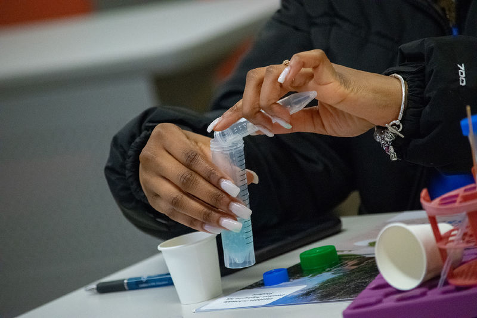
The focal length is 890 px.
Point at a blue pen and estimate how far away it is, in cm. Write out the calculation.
Position in the image: (132, 283)
Endpoints: (84, 289), (172, 278)
Size in pixels = √((172 − 84)² + (289 − 278)²) = 89 px
Real size ≈ 9.1 cm
Distance from the camera = focal length × real size ÷ size in pixels = 890 × 9.1 ÷ 89 = 91.0 cm
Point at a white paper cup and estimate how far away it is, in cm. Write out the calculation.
Position in the image: (408, 254)
Endpoints: (381, 274), (449, 224)
Size in pixels = √((449 − 381)² + (274 − 224)²) = 84 px
Real size ≈ 6.3 cm
Distance from the camera = focal length × real size ÷ size in pixels = 890 × 6.3 ÷ 84 = 66.8 cm
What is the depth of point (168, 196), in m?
0.866
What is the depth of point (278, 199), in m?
1.076
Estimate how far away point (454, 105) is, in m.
0.783
